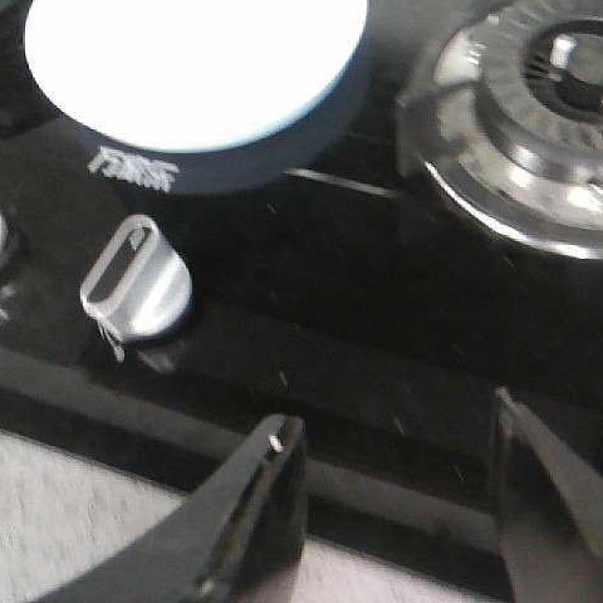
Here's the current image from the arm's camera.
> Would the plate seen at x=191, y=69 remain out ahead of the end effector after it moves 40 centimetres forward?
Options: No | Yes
No
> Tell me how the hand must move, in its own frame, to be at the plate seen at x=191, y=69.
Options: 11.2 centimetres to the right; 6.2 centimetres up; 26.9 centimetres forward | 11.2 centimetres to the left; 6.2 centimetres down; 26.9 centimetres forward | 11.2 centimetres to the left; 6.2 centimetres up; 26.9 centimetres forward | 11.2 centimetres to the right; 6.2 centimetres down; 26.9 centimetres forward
11.2 centimetres to the left; 6.2 centimetres up; 26.9 centimetres forward
